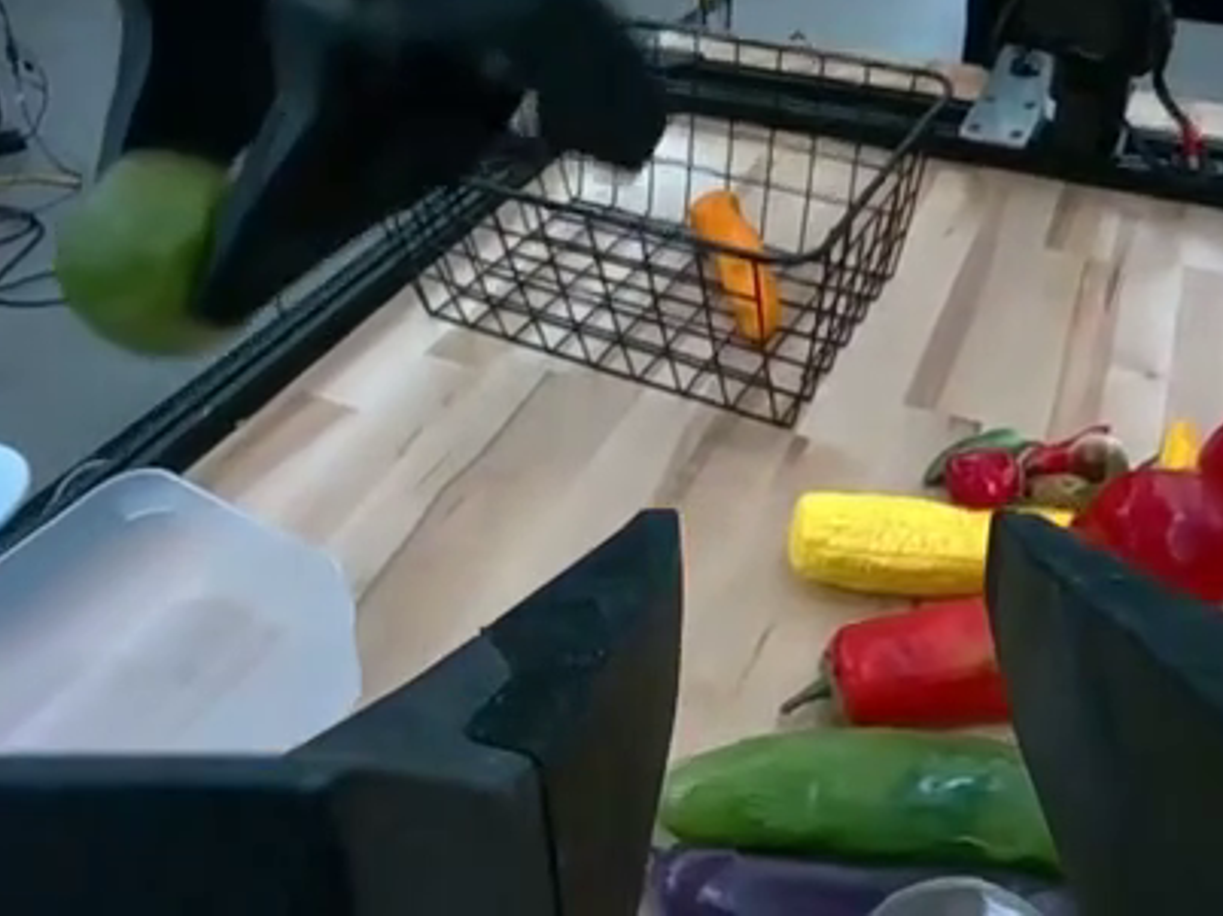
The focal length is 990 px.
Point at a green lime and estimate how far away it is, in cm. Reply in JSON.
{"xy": [135, 235], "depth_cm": 22.0}
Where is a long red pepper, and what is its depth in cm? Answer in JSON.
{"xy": [911, 674], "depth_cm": 36.5}
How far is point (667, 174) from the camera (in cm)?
72.2
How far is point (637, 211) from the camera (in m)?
0.678
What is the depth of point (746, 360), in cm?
55.3
